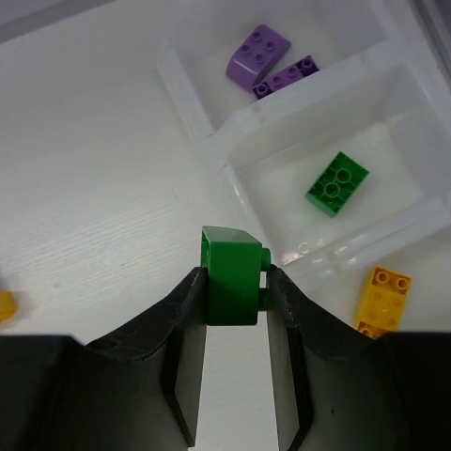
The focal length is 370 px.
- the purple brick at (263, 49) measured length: 60 millimetres
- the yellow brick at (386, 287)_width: 35 millimetres
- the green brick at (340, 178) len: 50 millimetres
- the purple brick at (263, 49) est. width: 34 millimetres
